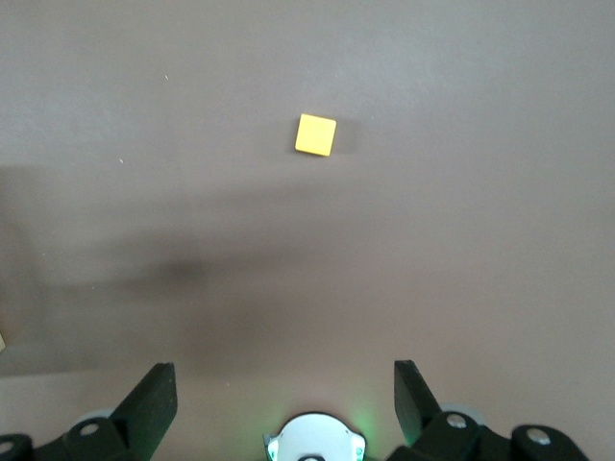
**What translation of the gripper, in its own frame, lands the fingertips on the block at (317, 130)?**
Right by 2.5 cm, up by 16.1 cm, forward by 38.2 cm.

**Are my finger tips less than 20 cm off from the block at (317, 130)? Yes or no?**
No.

